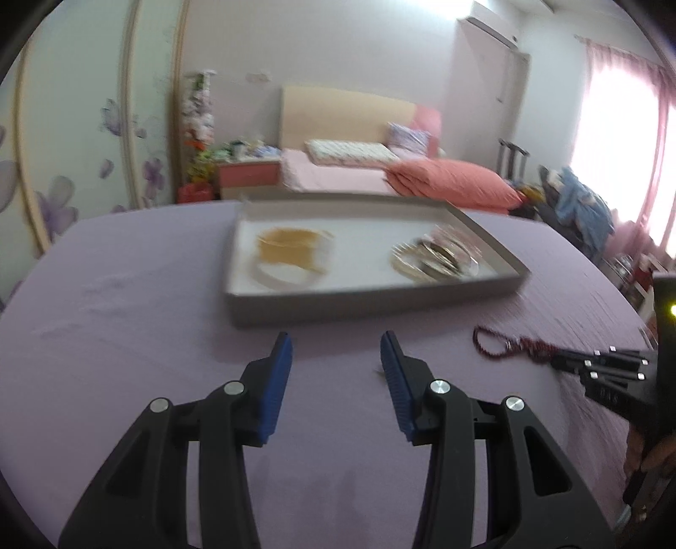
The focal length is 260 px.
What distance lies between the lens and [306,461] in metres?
0.121

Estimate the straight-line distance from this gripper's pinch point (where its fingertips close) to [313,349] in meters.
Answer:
0.063

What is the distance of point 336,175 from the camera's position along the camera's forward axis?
1517 mm

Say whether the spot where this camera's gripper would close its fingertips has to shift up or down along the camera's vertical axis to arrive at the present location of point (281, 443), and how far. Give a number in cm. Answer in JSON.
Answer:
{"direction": "down", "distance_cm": 6.5}

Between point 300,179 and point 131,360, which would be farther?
point 300,179

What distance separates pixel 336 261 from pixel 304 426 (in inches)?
7.07

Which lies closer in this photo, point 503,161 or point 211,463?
point 211,463

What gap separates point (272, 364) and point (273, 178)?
6.160 ft

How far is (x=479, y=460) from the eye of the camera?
0.399 feet

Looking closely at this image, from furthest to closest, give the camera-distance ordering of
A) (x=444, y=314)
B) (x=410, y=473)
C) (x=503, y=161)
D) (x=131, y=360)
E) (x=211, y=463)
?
1. (x=503, y=161)
2. (x=444, y=314)
3. (x=131, y=360)
4. (x=410, y=473)
5. (x=211, y=463)

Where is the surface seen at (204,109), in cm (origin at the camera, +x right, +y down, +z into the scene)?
(-96.5, -121.4, 142.3)

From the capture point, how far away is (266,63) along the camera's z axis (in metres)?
1.469

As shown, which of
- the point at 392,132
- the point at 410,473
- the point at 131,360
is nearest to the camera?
the point at 410,473

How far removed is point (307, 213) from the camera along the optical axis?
13.88 inches

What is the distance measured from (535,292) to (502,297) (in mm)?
80

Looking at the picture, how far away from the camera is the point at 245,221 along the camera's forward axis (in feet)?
1.017

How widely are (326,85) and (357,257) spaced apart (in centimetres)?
209.1

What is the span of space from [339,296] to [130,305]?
199 mm

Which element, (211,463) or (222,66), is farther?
(222,66)

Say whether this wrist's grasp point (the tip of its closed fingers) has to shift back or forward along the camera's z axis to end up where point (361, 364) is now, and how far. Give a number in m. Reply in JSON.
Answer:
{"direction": "forward", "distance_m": 0.052}

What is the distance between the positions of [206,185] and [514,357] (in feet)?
6.697

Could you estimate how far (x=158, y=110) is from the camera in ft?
3.823

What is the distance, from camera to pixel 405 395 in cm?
7.7

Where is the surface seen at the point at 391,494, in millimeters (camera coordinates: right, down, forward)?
(31, 125, 106)

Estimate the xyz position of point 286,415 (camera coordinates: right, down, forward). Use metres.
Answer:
(-0.032, 0.087, 0.143)

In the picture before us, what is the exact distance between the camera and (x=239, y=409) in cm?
6.9

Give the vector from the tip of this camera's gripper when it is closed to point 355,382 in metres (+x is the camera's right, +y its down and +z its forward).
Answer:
(0.013, 0.039, 0.038)
